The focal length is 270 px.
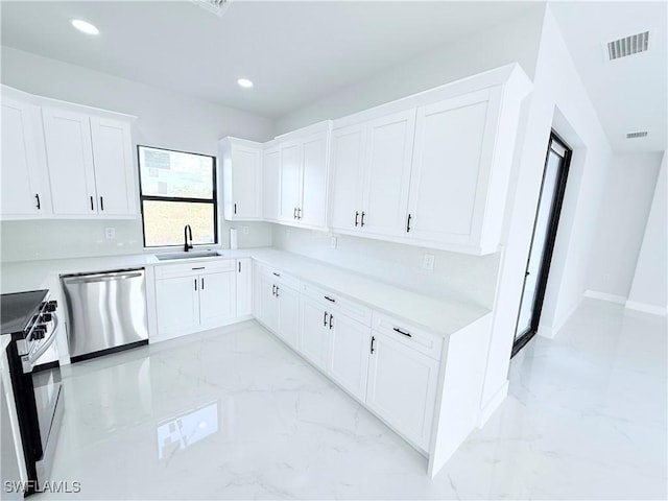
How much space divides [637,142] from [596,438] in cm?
498

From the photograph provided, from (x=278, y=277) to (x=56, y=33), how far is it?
9.48 feet

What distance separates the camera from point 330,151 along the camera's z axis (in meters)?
2.72

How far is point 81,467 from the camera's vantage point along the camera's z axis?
167 centimetres

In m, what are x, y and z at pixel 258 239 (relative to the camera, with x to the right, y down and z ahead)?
(-1.24, -0.18, 4.39)

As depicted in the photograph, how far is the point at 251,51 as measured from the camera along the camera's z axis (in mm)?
2430

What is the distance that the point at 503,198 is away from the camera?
1.85 metres

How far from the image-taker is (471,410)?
2004mm

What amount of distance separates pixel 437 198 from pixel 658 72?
2.46 meters

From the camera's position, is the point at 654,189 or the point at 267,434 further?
the point at 654,189

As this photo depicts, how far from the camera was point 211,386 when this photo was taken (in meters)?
2.45

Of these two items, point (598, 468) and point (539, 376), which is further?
point (539, 376)

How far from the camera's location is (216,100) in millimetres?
3623

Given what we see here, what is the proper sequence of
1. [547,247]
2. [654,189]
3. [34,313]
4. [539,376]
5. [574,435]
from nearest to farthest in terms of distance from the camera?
1. [34,313]
2. [574,435]
3. [539,376]
4. [547,247]
5. [654,189]

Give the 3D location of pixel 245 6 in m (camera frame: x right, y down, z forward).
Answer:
(-0.61, -1.70, 1.88)

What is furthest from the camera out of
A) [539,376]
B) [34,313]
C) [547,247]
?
[547,247]

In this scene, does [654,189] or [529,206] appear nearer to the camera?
[529,206]

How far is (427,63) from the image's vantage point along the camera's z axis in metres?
2.31

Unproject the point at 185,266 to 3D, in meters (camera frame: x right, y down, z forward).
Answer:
(-1.75, 0.19, 3.17)

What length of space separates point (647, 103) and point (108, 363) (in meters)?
6.40

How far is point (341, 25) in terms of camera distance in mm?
2043

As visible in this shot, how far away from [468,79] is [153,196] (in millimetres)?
3646

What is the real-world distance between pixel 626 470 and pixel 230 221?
15.2 ft
